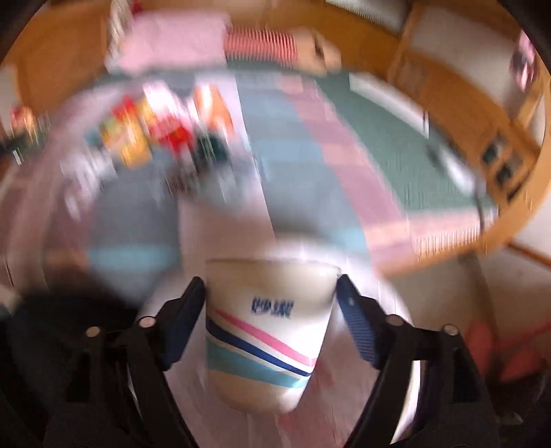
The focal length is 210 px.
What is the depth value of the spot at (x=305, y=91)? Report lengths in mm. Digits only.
605
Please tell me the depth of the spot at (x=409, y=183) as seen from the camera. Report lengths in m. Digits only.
0.465
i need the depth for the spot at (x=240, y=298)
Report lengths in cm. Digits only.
9.2
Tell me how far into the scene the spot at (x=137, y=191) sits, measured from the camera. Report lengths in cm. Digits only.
29.3
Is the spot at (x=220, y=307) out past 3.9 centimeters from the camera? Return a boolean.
True
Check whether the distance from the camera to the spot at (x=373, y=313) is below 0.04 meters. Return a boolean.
False
